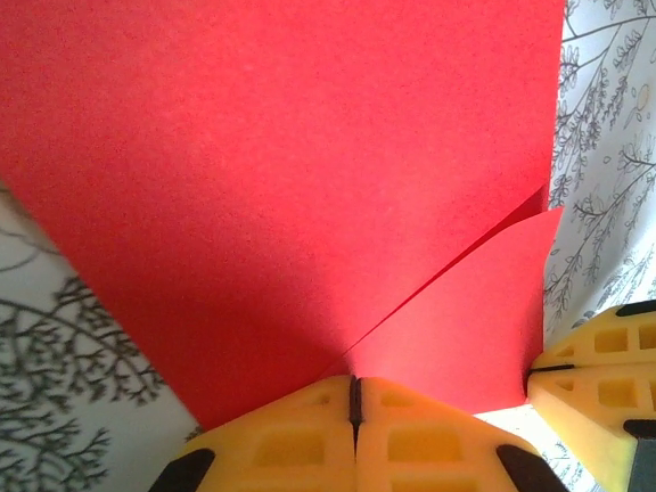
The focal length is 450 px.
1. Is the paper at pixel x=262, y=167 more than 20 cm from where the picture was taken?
no
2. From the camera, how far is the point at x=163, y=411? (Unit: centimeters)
approximately 7.0 cm
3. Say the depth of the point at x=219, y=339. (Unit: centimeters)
approximately 7.2 cm
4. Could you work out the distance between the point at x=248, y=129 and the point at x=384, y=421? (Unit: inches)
approximately 1.9 in
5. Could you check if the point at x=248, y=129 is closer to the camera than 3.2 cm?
no
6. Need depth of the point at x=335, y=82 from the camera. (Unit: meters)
approximately 0.070 m
